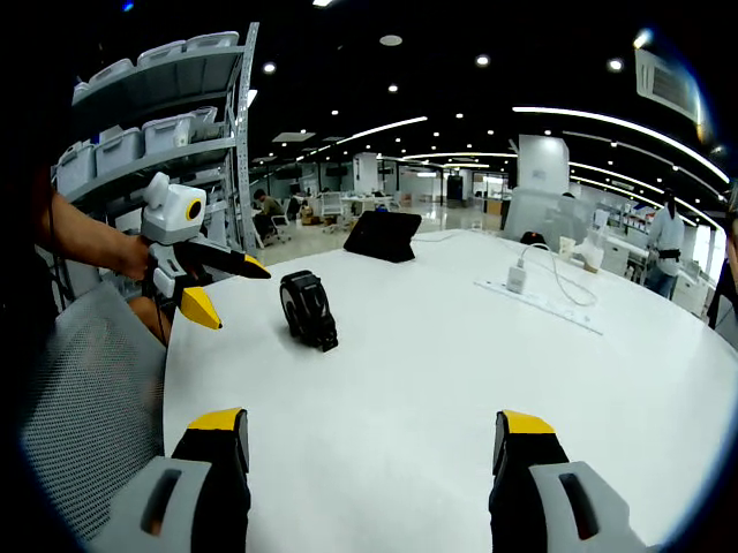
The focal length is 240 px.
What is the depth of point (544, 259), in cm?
66.8
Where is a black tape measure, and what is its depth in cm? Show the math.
Pixel: (311, 322)
Endpoints: (295, 273), (318, 346)
Size in the image = sqrt((318 - 295)^2 + (346 - 273)^2) = 77 px
Real size ≈ 9.7 cm
Depth = focal length * real size / size in the image = 240 * 9.7 / 77 = 30.2 cm
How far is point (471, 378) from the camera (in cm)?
24.3
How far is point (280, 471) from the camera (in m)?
0.148
